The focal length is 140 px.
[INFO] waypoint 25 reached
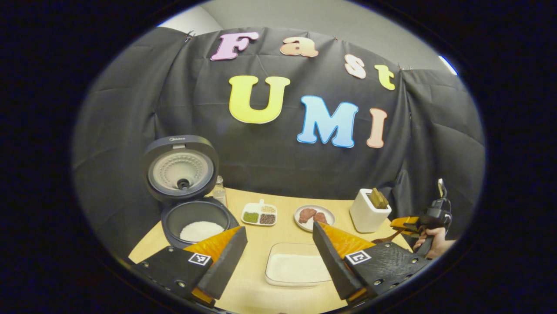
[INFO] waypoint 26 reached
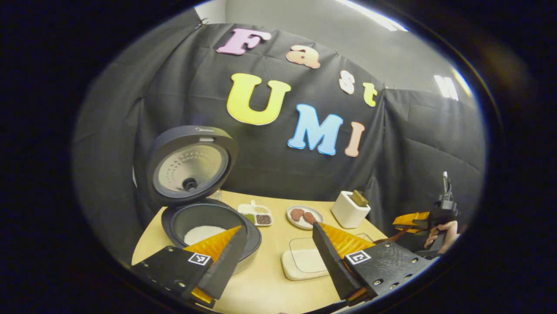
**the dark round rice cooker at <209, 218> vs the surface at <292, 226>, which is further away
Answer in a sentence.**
The surface at <292, 226> lies farther out.

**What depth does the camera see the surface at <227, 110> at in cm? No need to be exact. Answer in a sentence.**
That's 70 cm.

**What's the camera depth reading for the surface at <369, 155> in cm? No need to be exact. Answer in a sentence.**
It's 109 cm away.

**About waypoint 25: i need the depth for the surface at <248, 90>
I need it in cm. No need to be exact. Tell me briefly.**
Depth: 70 cm.

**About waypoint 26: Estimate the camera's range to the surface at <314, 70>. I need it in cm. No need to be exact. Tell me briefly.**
Estimated at 76 cm.

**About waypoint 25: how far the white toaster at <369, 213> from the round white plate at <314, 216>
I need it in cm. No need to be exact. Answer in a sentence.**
It comes to 28 cm.

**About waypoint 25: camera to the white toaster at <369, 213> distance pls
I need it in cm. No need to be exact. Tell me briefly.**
48 cm from the camera.

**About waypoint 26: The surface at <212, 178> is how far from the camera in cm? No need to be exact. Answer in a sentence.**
I'd say 39 cm.

